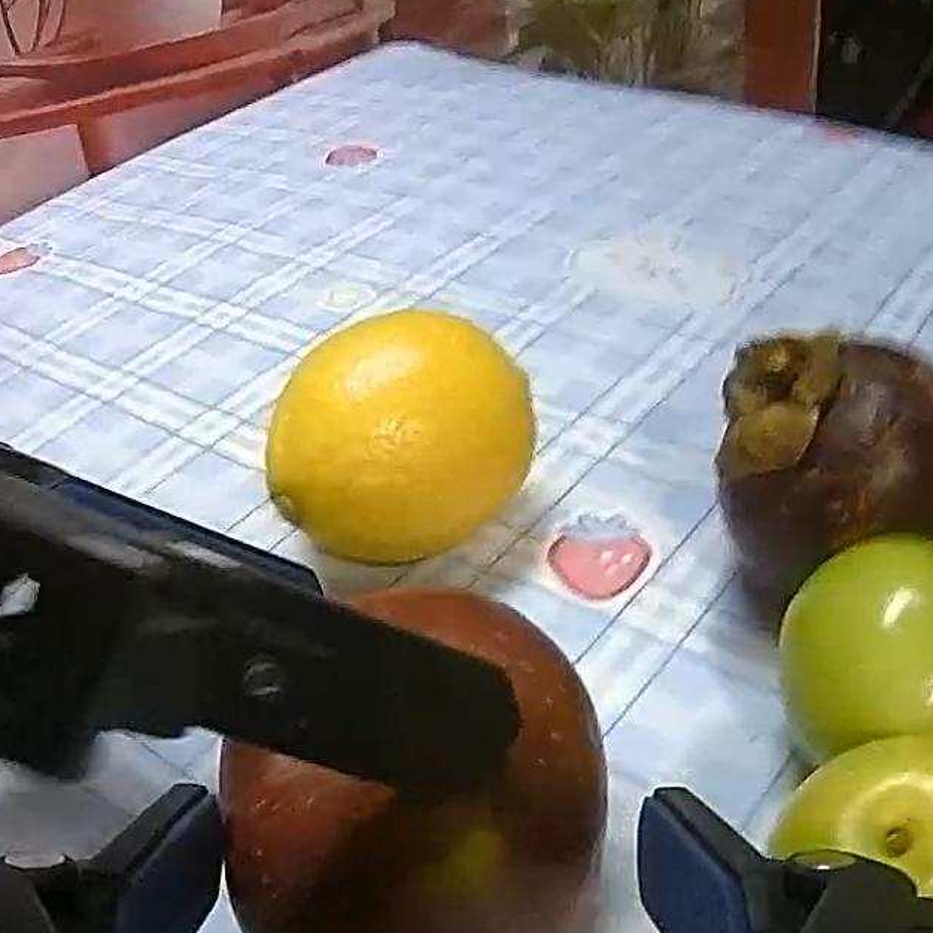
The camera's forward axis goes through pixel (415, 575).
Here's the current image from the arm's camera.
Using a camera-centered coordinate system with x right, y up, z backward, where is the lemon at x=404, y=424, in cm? (-0.3, 2.3, -22.2)
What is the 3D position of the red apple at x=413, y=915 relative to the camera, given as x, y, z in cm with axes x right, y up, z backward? (-0.1, -4.5, -12.7)
